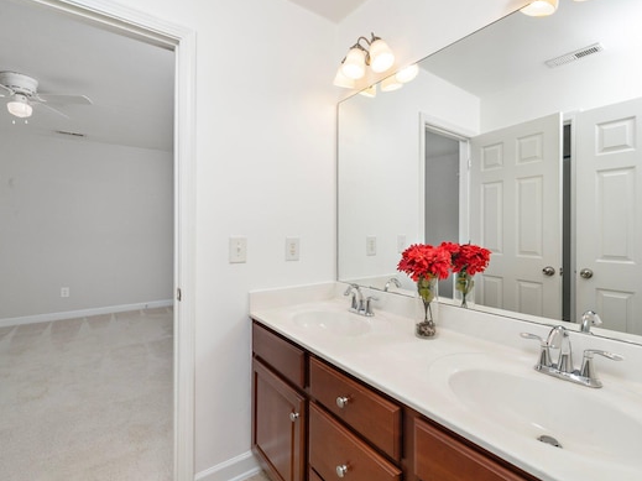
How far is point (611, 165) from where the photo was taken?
92cm

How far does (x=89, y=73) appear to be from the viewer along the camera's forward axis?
249 cm

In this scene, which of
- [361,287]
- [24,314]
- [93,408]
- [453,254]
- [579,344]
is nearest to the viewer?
[579,344]

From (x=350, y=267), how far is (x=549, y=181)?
105cm

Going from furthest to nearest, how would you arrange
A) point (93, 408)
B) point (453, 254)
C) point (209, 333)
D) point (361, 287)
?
point (93, 408) → point (361, 287) → point (209, 333) → point (453, 254)

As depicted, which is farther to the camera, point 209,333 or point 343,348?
point 209,333

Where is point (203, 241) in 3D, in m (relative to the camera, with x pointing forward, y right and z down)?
(1.45, -0.54, 0.01)

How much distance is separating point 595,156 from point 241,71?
4.90 ft

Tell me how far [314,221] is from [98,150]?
4.26 metres

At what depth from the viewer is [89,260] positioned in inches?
177

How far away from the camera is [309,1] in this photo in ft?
5.49

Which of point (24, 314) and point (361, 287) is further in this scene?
point (24, 314)

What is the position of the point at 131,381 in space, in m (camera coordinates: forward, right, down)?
(2.55, -1.53, 1.14)

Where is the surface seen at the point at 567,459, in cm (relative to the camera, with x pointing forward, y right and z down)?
(55, 44, 39)

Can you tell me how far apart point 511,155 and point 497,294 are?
54 cm

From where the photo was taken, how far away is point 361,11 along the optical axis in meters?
1.70

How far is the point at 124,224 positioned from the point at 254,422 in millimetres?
4259

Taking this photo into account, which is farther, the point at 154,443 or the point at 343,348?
the point at 154,443

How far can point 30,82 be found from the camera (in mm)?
2519

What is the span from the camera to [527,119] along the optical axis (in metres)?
1.13

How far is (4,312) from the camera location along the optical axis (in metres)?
3.95

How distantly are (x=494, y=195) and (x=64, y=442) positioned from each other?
103 inches

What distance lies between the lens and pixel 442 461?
69 centimetres
